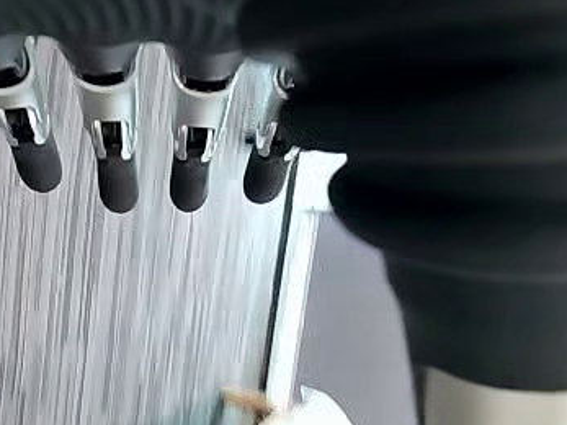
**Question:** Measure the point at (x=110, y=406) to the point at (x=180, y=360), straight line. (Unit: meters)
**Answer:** 0.324 meters

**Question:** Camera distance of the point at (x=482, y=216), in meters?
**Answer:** 0.071 meters

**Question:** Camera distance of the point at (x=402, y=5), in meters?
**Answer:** 0.062 meters

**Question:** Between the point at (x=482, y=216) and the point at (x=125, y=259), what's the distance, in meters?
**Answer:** 1.045 meters

